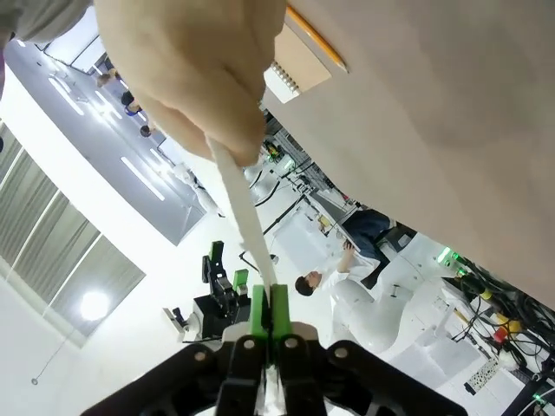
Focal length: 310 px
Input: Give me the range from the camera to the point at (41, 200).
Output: 3.61 m
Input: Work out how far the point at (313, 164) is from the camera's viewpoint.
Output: 2.42 m
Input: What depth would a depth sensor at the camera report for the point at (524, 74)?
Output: 0.12 m
